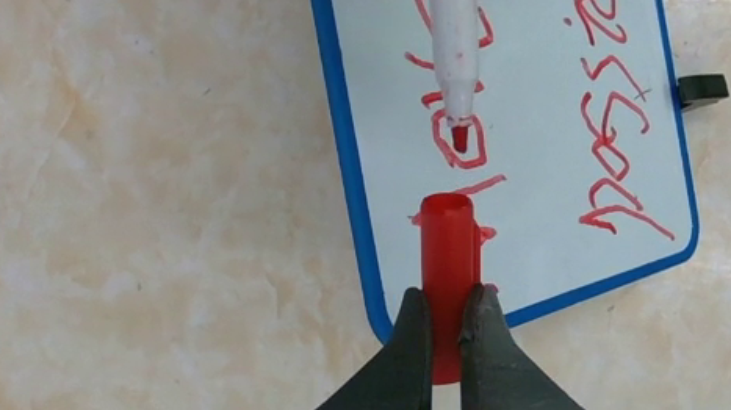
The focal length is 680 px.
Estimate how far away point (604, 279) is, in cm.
30.1
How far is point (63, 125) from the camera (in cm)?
42.7
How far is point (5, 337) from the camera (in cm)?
43.6
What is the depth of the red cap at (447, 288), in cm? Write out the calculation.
Real size ~ 1.1 cm
Endpoints: (422, 290), (474, 286)
Size in the image = sqrt((474 - 422)**2 + (290 - 286)**2) = 52 px
Depth = focal length * real size / size in the image = 680 * 1.1 / 52 = 14.4 cm
